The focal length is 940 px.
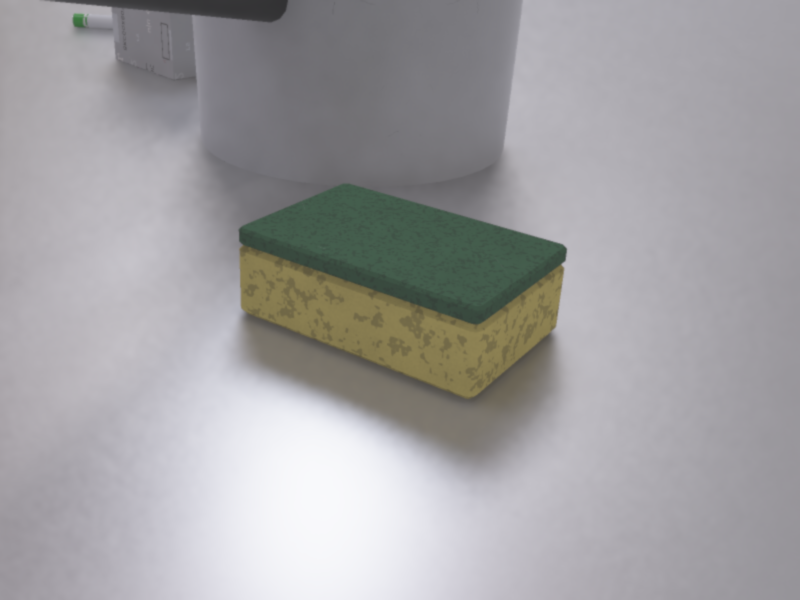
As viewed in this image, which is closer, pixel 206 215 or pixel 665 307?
pixel 665 307

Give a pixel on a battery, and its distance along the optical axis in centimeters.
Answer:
(92, 21), 73.4 centimeters

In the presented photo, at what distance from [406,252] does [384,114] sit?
5.85 inches

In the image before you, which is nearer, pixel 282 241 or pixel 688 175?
pixel 282 241

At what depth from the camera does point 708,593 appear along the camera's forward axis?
0.215 meters

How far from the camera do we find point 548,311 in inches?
12.31

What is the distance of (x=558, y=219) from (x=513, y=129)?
14.0 centimetres

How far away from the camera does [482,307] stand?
26.9 cm

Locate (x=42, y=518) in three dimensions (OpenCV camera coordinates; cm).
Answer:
(-8.6, 5.2, 22.6)

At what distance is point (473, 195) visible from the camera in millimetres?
443

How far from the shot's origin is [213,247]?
374mm

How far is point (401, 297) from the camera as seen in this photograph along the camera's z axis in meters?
0.281

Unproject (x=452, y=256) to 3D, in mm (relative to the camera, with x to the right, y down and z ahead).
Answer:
(17, -14, 299)

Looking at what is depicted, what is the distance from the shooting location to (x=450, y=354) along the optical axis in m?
0.278

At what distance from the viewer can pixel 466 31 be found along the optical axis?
42.9 cm

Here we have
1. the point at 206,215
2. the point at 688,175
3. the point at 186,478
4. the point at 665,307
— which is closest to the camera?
the point at 186,478

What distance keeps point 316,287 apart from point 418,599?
11.9 centimetres

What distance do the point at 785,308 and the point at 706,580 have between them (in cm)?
16.3
